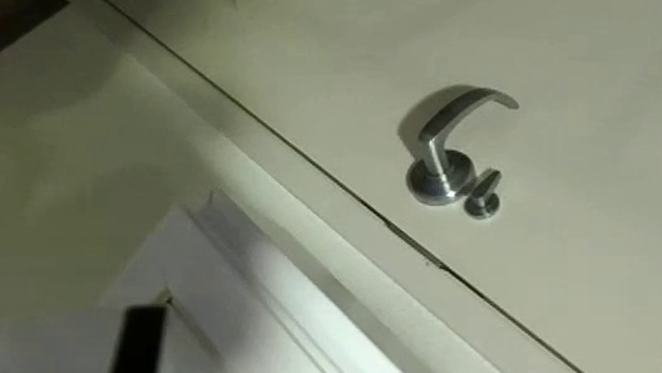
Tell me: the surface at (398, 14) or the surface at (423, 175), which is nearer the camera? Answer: the surface at (423, 175)
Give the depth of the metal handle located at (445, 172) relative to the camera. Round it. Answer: roughly 98 cm
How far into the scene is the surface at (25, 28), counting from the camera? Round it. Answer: roughly 158 cm
